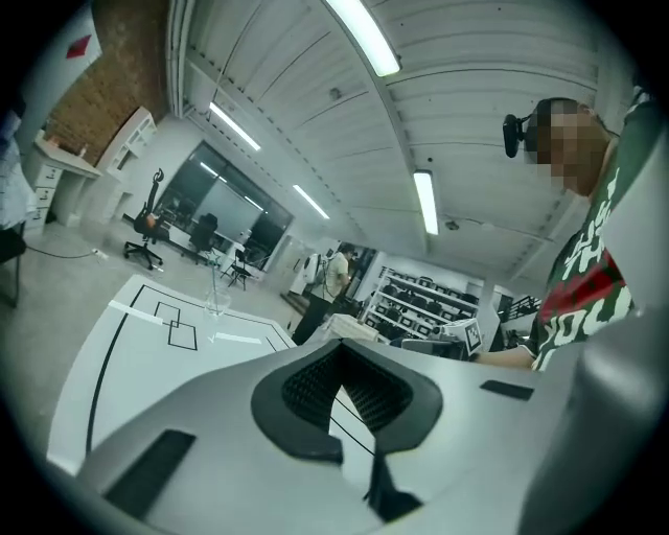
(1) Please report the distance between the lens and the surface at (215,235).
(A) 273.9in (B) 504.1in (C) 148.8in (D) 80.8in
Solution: (C) 148.8in
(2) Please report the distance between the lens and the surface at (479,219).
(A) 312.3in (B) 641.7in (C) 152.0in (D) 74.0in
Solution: (D) 74.0in
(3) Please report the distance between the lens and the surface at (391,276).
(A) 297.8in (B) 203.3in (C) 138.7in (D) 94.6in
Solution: (C) 138.7in
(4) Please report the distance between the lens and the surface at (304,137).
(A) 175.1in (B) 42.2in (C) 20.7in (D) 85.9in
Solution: (D) 85.9in
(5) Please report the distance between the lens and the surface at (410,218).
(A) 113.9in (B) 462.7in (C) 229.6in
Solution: (A) 113.9in
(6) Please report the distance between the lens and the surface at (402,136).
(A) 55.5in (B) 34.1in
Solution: (A) 55.5in
